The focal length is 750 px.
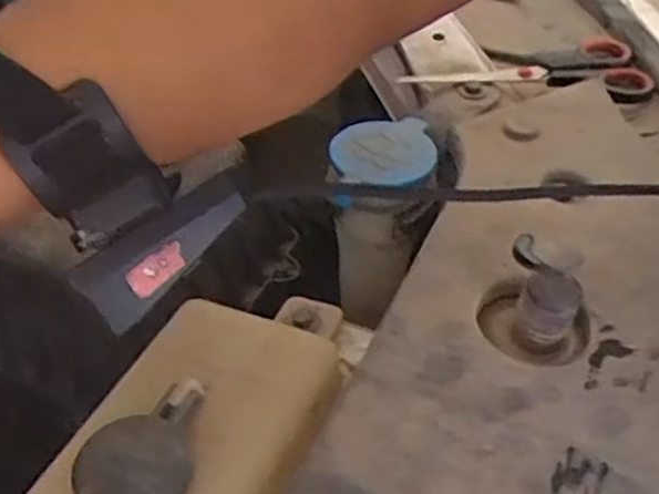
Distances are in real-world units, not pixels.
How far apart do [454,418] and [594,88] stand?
25.5cm

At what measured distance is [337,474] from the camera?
269 mm

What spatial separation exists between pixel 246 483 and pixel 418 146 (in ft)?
0.69

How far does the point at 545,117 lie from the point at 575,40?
0.12m

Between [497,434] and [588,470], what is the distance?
0.03 meters

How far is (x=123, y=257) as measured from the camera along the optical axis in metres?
0.26

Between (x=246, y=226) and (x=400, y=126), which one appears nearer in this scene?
(x=400, y=126)

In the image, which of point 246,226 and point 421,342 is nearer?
point 421,342

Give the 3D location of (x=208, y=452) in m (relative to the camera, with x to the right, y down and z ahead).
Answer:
(-0.048, 0.081, 0.296)

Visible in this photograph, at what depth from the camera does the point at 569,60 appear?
0.48m

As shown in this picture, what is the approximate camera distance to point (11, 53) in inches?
9.01

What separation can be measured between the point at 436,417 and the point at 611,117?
9.09 inches

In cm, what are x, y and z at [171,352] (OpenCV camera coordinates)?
(-7.0, 4.7, 33.1)

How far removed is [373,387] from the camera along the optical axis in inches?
11.69

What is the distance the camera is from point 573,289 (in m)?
0.30

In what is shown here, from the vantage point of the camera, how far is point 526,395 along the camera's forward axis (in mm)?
292

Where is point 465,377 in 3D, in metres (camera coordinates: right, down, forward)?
(0.053, 0.051, 0.299)

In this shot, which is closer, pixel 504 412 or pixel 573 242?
pixel 504 412

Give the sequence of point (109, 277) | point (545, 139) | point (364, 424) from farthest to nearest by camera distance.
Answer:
point (545, 139) → point (364, 424) → point (109, 277)

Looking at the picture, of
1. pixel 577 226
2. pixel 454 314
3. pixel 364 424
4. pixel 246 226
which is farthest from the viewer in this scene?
pixel 246 226

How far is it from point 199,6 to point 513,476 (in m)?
0.19

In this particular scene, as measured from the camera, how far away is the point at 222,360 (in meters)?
0.33

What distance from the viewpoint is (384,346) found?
313 mm
